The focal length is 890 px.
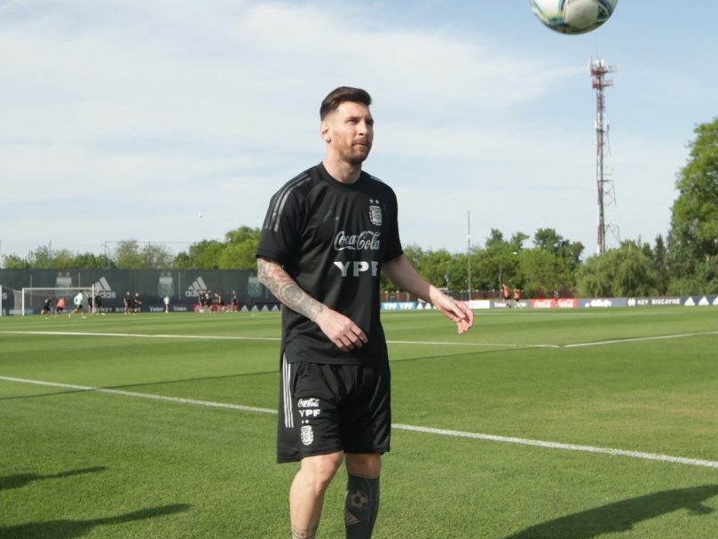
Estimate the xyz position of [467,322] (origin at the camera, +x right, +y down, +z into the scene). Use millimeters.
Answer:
(514, 253, 4191)

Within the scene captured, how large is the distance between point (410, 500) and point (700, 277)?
2983 inches

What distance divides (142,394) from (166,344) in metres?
10.8

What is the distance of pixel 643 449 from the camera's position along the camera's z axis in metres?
6.63

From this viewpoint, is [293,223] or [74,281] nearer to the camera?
[293,223]

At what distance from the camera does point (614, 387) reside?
10.7 meters

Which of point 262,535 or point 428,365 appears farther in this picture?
point 428,365

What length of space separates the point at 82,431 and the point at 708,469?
5.40 m

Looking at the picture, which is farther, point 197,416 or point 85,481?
point 197,416

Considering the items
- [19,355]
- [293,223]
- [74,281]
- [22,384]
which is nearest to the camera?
[293,223]

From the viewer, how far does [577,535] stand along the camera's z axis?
4453mm

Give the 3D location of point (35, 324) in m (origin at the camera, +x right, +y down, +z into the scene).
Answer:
(-14.21, 2.42, 40.72)

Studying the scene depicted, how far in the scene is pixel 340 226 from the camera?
3849 millimetres

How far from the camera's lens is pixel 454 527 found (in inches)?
186

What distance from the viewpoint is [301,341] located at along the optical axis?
12.5 ft

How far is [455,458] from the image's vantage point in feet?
21.4

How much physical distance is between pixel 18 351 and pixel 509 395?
45.5 ft

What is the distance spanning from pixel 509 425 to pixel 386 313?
139 ft

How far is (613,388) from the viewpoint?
1059 centimetres

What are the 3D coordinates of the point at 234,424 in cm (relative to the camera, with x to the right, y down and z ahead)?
(-116, 145, 848)

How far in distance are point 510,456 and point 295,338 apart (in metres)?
3.20

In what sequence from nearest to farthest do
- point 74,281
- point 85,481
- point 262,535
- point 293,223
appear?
point 293,223 → point 262,535 → point 85,481 → point 74,281

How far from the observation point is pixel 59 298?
67.4 meters
